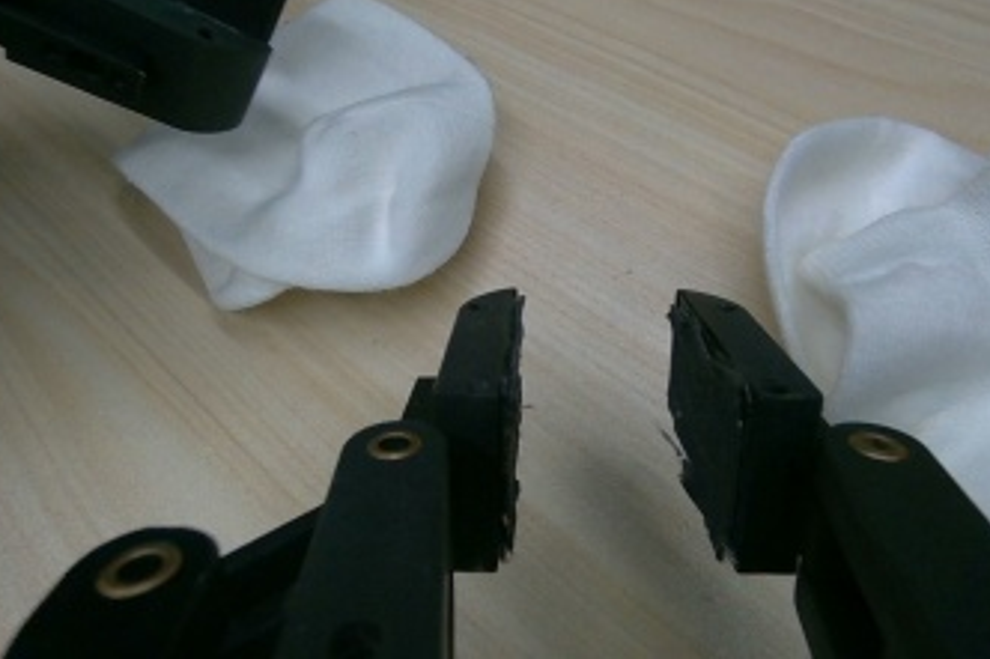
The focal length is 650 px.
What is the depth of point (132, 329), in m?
0.155
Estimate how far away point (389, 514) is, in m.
0.059
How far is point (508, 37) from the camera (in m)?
0.198
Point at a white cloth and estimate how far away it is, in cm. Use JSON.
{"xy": [317, 201], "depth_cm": 14.4}
